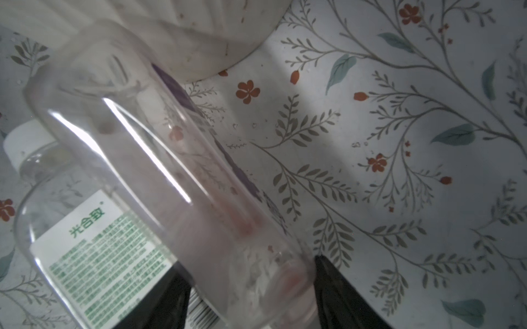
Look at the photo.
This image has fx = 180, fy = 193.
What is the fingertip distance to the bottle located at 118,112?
That's about 0.090 metres.
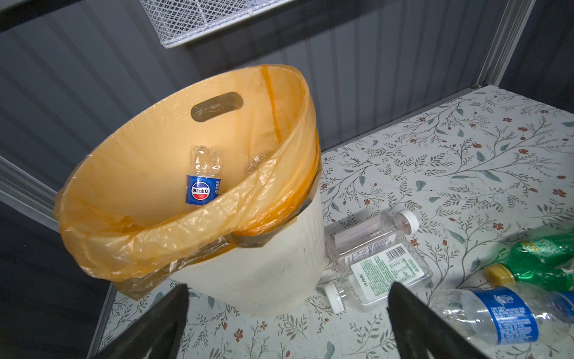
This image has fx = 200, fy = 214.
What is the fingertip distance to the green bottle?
That's about 0.385 metres.
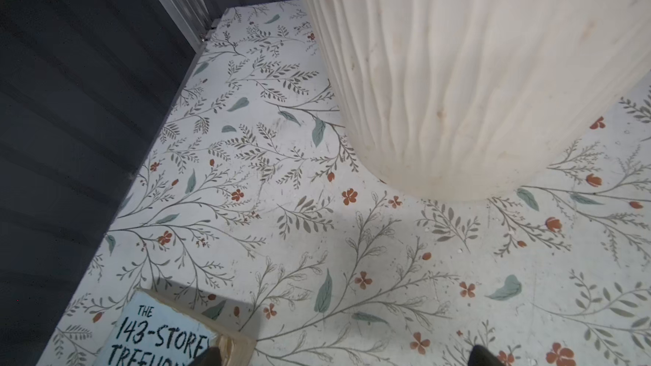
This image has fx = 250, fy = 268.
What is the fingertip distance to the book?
That's about 0.191 metres.
